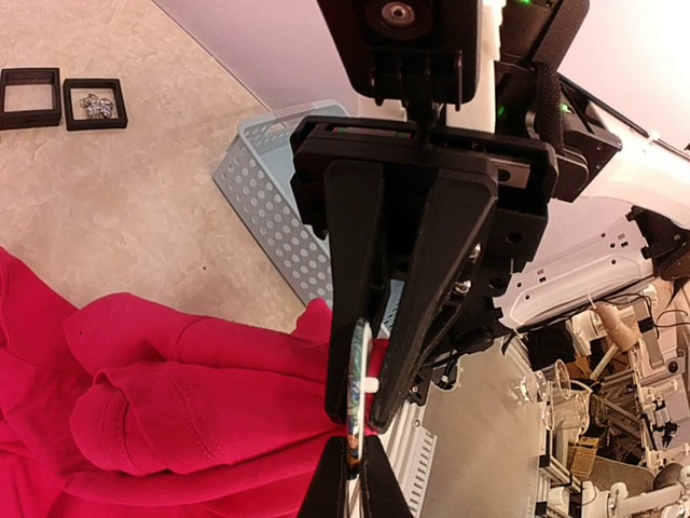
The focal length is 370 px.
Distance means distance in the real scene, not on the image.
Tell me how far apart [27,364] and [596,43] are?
0.70m

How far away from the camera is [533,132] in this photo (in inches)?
6.80

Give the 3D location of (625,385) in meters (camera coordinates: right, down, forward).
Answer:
(2.496, 1.143, 2.552)

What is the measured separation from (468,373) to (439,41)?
611 millimetres

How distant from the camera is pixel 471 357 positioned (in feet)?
2.04

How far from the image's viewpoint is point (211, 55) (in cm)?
48.8

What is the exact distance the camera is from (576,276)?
14.23 inches

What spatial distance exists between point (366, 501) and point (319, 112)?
47.7 cm

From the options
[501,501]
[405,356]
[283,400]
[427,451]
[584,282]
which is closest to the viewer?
[405,356]

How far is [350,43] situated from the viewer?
0.08m

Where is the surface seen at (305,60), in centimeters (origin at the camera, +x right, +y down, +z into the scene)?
(-5.8, -29.6, 51.8)

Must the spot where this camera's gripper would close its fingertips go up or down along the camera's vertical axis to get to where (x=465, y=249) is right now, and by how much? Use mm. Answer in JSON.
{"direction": "up", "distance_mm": 54}

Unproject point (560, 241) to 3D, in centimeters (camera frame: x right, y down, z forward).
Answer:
(38.5, -2.7, 59.6)

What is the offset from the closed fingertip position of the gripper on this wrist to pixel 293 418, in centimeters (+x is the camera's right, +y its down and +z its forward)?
(-1.7, 0.0, 2.3)

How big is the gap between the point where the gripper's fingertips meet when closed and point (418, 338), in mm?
37

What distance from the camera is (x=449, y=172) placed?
4.38 inches

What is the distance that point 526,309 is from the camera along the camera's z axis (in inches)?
15.84

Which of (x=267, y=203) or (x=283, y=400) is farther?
(x=267, y=203)

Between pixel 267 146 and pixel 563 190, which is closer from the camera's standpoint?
pixel 563 190

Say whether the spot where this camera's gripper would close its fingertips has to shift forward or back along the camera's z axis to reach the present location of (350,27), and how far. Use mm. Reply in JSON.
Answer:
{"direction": "back", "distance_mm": 18}

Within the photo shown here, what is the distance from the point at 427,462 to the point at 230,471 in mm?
419

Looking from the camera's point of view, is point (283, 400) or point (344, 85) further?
point (344, 85)

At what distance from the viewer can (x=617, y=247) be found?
0.33 meters

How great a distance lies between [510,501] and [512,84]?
2.232 feet

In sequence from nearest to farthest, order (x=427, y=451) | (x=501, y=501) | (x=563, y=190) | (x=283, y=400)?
1. (x=283, y=400)
2. (x=563, y=190)
3. (x=427, y=451)
4. (x=501, y=501)

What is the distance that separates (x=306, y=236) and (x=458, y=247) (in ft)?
0.91

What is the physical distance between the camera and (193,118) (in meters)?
0.42
